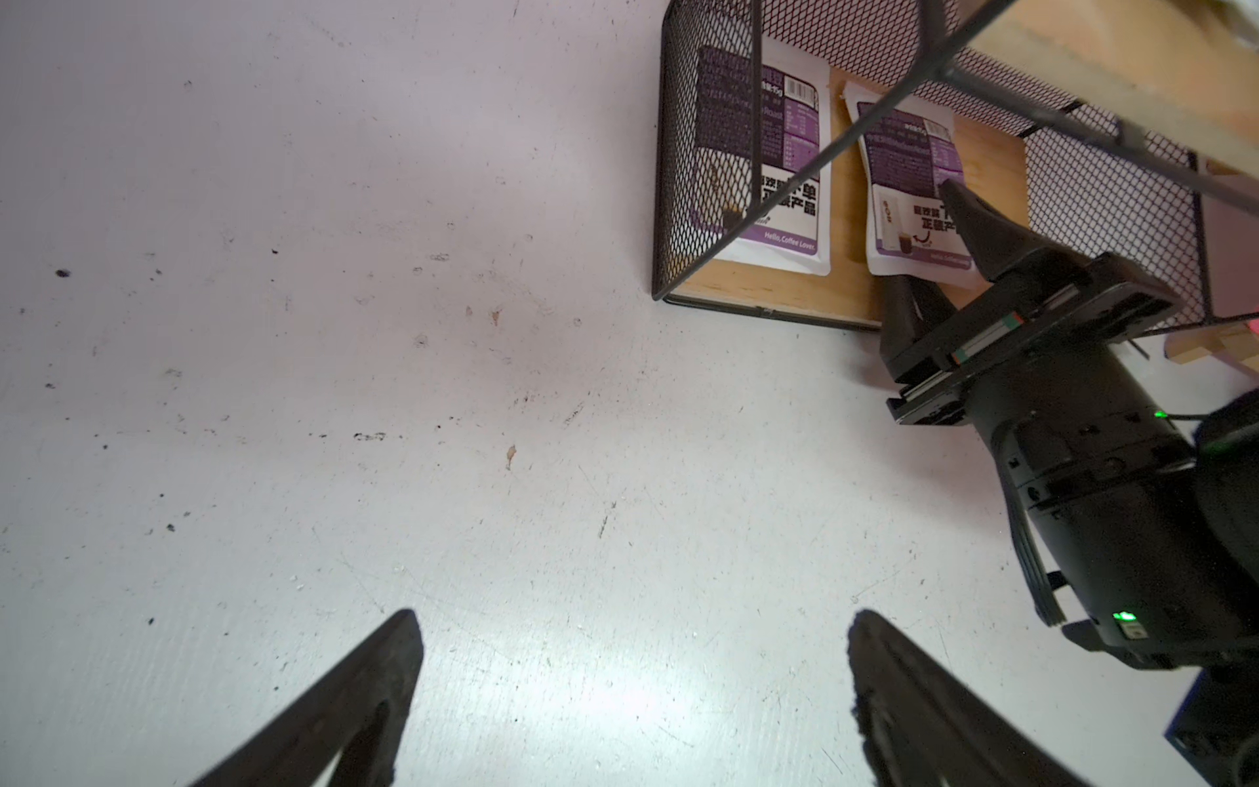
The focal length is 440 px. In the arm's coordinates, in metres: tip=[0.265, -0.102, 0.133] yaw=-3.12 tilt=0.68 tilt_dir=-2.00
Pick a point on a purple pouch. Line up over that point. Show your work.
Purple pouch: pixel (900, 170)
Where the gripper would land: (545, 536)
Gap right in the image: about 0.206 m
Gap up in the image: about 0.196 m
Image right, in the arm's axes = (cos(yaw), sin(yaw)) = (cos(-3.12), sin(-3.12)) = (-1.000, -0.022)
Image up, in the arm's axes = (-sin(yaw), cos(yaw)) = (0.022, -1.000)
Move = gap right * image right + gap up * image up = 0.206 * (-1.000, -0.022) + 0.196 * (0.022, -1.000) = (-0.202, -0.201) m
Target = tip + move = (0.265, -0.102) + (-0.202, -0.201) = (0.063, -0.303) m
Length of the move = sqrt((-0.202)^2 + (-0.201)^2) = 0.285 m
Already lined up (within 0.02 m)? 0.285 >= 0.02, so no
